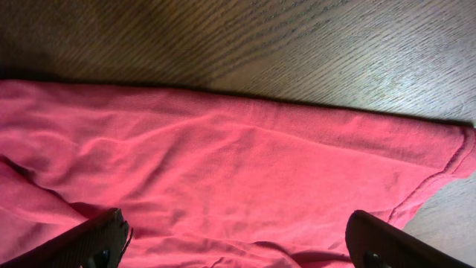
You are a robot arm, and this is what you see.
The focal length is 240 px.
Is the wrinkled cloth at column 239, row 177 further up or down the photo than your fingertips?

up

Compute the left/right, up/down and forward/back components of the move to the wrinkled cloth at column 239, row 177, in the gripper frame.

0.2 centimeters to the right; 4.3 centimeters down; 9.2 centimeters forward

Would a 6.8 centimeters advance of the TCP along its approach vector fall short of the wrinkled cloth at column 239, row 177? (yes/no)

yes

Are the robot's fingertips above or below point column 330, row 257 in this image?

above

